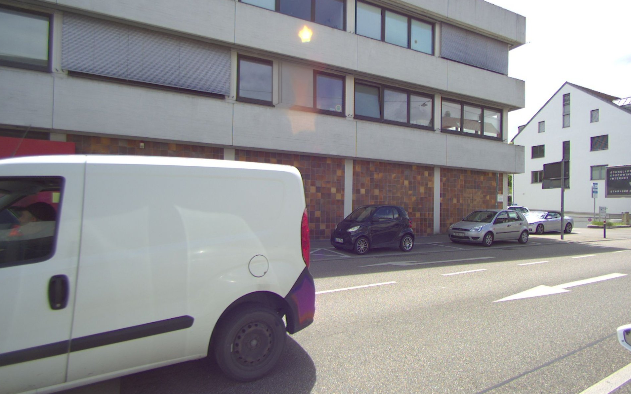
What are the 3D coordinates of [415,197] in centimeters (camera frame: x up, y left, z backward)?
(-2, -499, -1622)

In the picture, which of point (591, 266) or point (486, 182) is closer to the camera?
point (591, 266)

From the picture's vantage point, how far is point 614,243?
13376 millimetres

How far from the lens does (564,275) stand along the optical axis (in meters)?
6.79

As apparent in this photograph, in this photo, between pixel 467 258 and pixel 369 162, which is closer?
pixel 467 258

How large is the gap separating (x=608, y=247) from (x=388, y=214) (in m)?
8.44

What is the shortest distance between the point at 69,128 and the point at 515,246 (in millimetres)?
16141

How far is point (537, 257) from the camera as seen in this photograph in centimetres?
953

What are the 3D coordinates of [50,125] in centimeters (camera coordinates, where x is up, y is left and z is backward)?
(203, 784, -970)

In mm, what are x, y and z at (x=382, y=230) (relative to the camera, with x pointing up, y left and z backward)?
(-1035, -2192, -10549)

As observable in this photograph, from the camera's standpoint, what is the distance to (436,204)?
660 inches

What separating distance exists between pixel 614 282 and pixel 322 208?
6674mm

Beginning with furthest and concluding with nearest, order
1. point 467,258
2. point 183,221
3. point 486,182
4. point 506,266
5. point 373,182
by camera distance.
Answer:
point 486,182 > point 373,182 > point 467,258 > point 506,266 > point 183,221

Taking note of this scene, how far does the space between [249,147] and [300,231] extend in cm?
1033

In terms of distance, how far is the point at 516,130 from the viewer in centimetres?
4520

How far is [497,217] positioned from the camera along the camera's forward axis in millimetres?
13256

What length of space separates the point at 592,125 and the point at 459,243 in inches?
1457

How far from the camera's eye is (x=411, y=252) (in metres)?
10.5

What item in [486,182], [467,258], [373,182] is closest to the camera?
[467,258]

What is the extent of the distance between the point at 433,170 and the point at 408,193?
2.00 meters

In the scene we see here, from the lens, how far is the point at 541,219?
19499 millimetres

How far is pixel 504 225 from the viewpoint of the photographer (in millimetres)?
13554

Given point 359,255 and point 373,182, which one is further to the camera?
point 373,182
